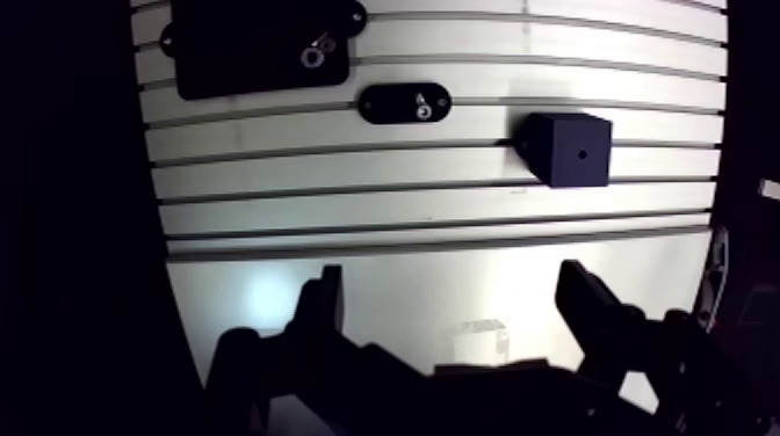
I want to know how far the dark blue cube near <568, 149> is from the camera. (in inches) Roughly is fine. ~17 inches.
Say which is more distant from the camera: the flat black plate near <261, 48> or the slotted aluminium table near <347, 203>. The slotted aluminium table.
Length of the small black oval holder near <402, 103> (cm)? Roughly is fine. ~11 centimetres.
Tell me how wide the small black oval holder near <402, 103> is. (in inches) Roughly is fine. ~2 inches.
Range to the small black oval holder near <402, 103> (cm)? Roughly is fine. ~48 centimetres.
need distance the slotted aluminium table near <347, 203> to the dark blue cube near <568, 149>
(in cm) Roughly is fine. ~26 centimetres.
